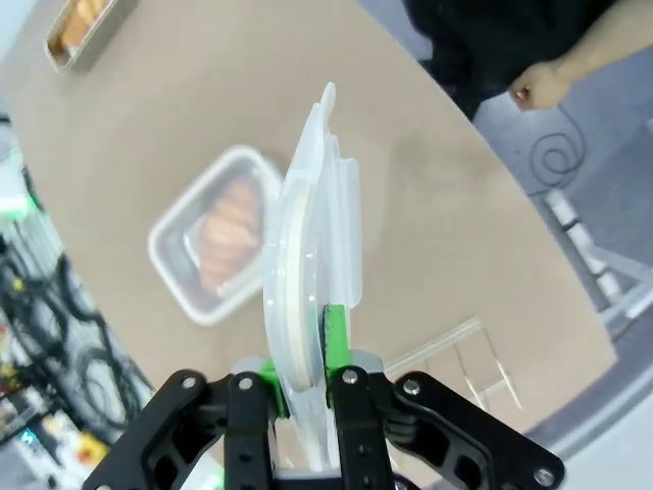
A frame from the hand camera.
<question>In the actual world, the point at 551,289 is how far from the lidded container seen at 181,261? A rough figure will do.</question>
<answer>about 462 mm</answer>
<question>Depth of the lidded container seen at 181,261 from the viewer? A rough figure will do.</question>
<answer>about 463 mm</answer>
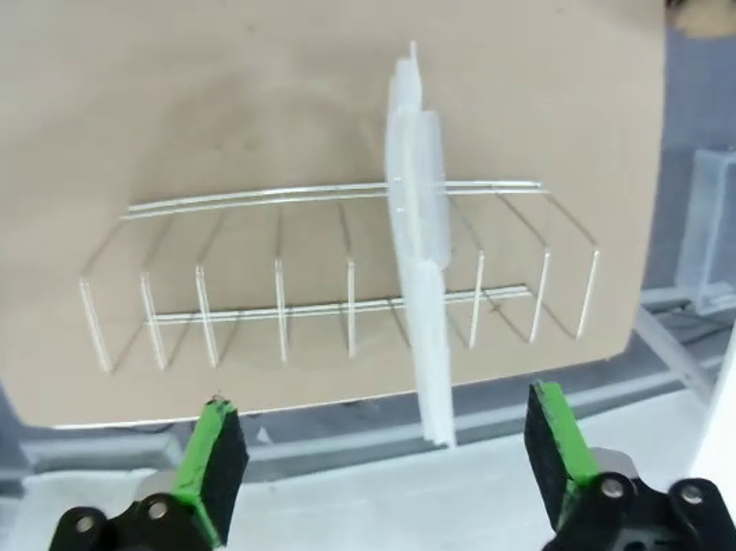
<question>In the actual world, the point at 568,537 is how far from the lid seen at 417,263? A rough figure will do.</question>
<answer>about 121 mm</answer>
<question>Depth of the point at 714,200 from the viewer? A rough figure will do.</question>
<answer>about 1258 mm</answer>
